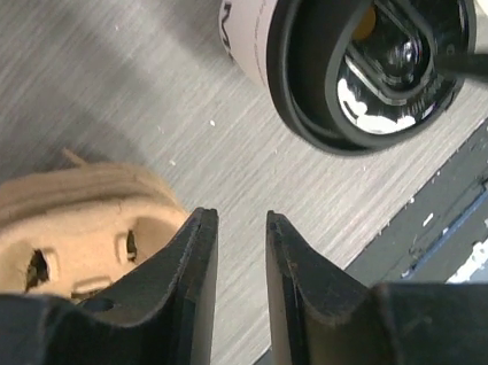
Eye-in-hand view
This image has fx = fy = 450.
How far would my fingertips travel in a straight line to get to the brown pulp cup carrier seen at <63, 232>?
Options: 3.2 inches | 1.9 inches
3.2 inches
